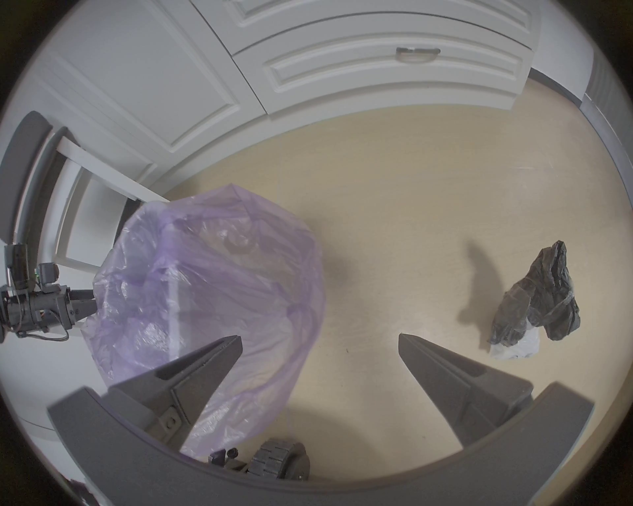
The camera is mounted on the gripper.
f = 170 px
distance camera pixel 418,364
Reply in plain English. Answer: From where the picture was taken, pixel 418,364 is about 7 cm away.
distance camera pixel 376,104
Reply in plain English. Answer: From where the picture was taken, pixel 376,104 is about 36 cm away.
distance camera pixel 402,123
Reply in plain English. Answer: From where the picture was taken, pixel 402,123 is about 34 cm away.
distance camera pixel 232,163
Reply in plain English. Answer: From where the picture was taken, pixel 232,163 is about 48 cm away.
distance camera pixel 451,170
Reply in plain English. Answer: From where the picture was taken, pixel 451,170 is about 28 cm away.
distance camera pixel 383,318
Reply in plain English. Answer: From where the picture was taken, pixel 383,318 is about 26 cm away.
